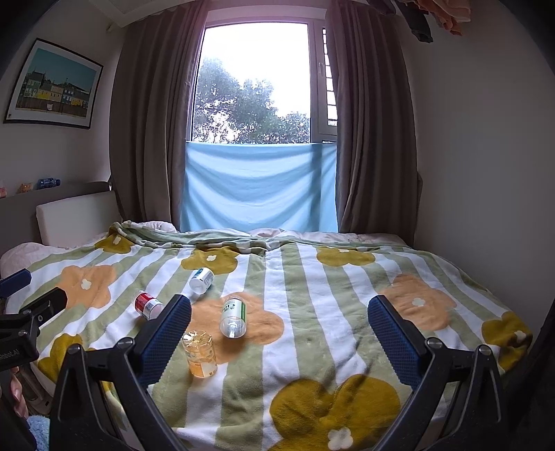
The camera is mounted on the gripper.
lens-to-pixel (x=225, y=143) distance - 137 centimetres
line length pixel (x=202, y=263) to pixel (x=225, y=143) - 94 centimetres
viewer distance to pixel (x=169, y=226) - 107 centimetres
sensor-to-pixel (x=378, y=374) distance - 32 centimetres
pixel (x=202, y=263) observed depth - 82 centimetres
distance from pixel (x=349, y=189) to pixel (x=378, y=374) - 116 centimetres
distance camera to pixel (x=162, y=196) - 118 centimetres
